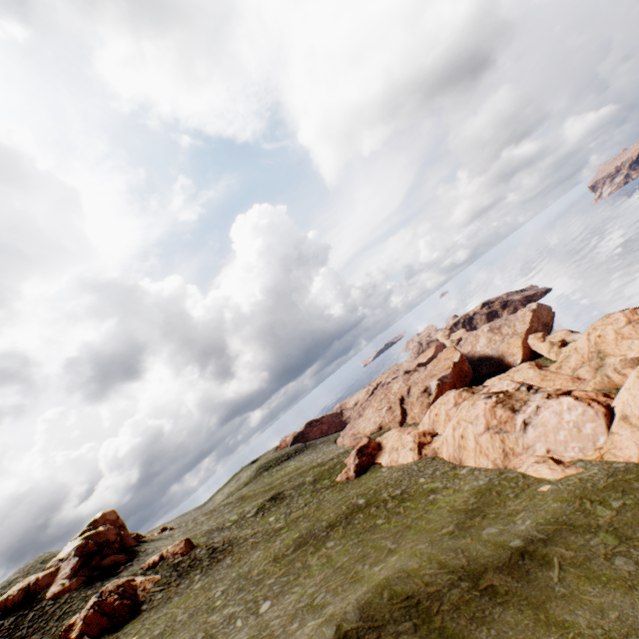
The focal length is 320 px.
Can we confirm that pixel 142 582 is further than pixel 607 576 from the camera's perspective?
Yes

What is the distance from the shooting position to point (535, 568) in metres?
15.3

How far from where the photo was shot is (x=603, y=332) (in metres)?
45.8

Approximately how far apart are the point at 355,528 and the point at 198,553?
66.4ft

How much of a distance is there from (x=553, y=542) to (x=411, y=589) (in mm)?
7801

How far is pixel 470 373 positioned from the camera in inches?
3140

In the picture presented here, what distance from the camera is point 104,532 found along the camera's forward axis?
41.8 m

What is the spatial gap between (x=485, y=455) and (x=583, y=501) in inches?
530

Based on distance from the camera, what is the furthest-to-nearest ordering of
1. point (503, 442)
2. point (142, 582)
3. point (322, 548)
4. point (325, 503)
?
point (325, 503) → point (142, 582) → point (503, 442) → point (322, 548)

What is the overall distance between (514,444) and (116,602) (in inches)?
1630

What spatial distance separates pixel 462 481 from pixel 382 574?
15893mm

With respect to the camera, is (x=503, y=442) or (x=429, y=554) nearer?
(x=429, y=554)

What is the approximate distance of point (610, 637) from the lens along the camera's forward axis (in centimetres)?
1098

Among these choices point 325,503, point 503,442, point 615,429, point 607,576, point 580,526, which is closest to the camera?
point 607,576

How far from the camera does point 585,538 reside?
1616 cm

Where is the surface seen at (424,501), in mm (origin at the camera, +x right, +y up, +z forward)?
(9994, -17288, 30312)

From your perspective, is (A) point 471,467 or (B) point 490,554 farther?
(A) point 471,467

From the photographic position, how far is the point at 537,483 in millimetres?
24719

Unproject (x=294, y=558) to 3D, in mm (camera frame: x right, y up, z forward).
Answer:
(-2359, -22161, 29609)

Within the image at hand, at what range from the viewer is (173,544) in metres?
38.6

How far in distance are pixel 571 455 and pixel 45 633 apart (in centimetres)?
5063

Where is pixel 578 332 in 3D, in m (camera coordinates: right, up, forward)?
(52.81, -2.75, 65.12)

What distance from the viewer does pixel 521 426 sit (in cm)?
3047
